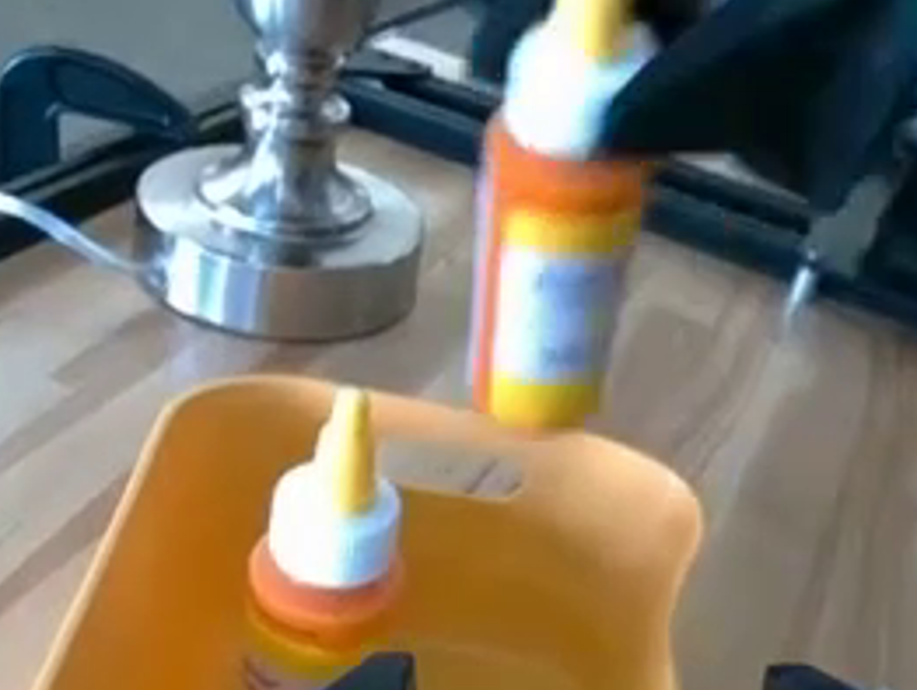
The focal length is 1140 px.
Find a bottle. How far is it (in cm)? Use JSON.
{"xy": [558, 194], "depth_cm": 22.1}
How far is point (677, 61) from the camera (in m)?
0.214
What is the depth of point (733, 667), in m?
0.377
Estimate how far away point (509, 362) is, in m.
0.247
